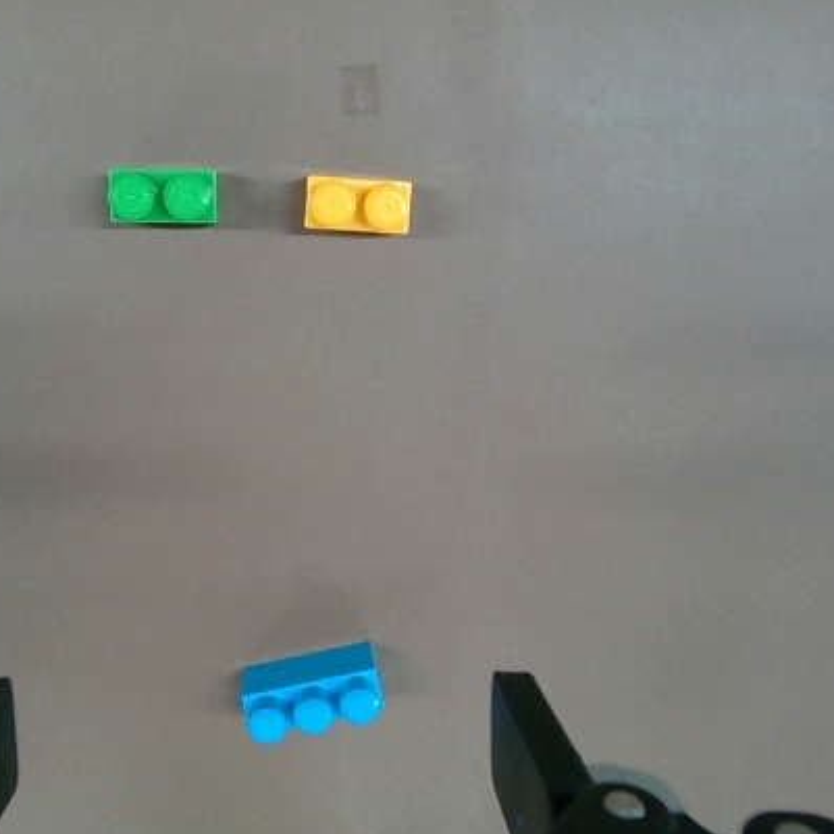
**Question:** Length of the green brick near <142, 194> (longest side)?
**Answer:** ~6 centimetres.

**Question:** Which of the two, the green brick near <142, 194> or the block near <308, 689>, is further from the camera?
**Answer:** The block.

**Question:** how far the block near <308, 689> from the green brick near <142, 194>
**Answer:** ~34 centimetres.

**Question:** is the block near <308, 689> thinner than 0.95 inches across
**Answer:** No.

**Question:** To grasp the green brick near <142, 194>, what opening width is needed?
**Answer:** ~3 centimetres.

